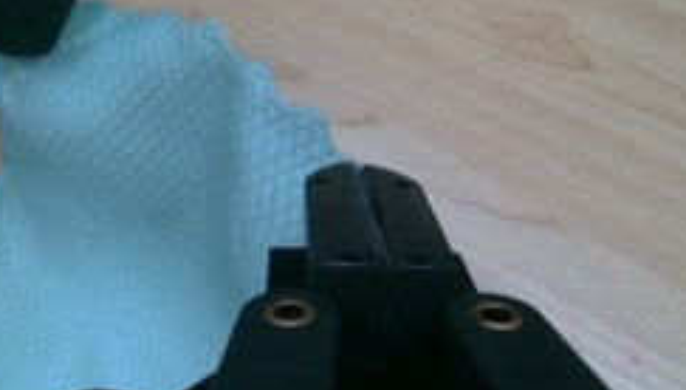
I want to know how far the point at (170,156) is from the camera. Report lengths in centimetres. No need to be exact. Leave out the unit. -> 14
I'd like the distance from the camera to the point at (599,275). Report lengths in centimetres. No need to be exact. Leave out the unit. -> 18
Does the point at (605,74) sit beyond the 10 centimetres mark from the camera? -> yes
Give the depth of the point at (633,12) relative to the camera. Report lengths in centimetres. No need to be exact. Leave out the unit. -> 23
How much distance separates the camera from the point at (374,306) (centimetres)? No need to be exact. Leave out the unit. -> 8
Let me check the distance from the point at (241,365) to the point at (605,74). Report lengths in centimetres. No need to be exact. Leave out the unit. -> 19
